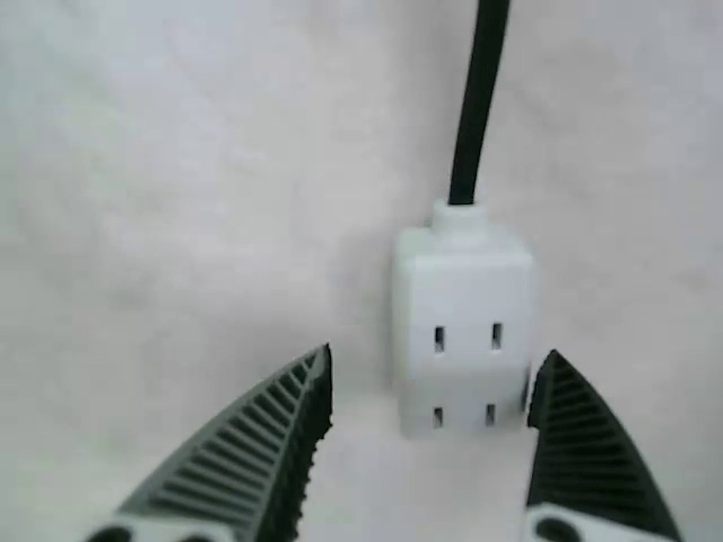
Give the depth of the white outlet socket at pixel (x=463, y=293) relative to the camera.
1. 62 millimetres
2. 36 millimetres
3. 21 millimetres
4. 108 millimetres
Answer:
4
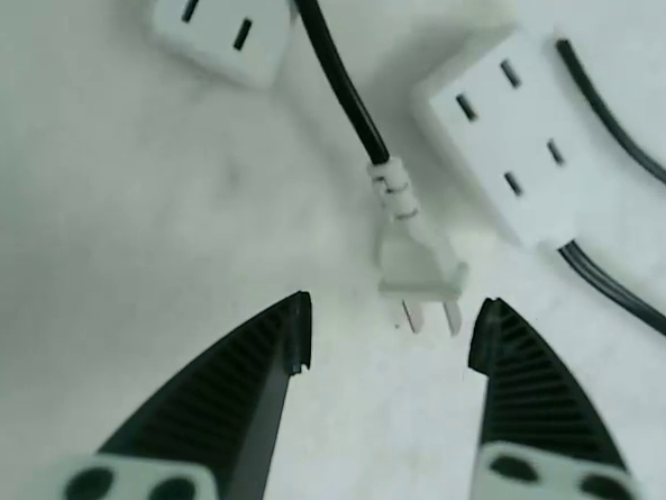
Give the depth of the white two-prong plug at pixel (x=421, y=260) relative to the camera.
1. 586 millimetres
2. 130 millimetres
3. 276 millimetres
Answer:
2
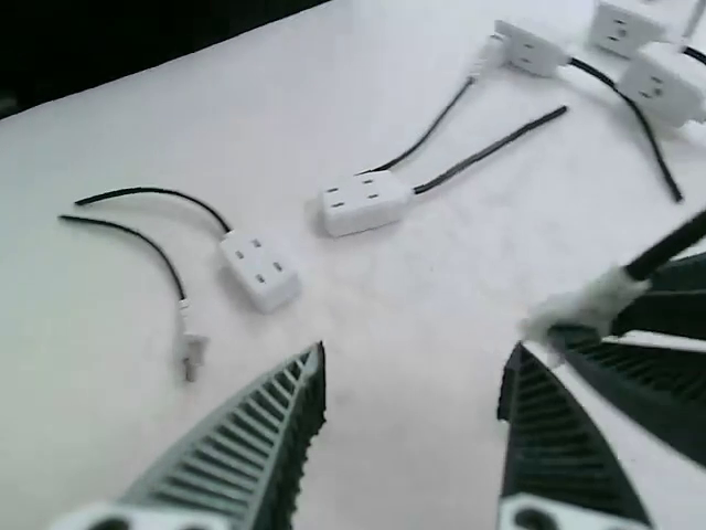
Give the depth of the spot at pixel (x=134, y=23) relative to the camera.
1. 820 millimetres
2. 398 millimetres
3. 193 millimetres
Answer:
2
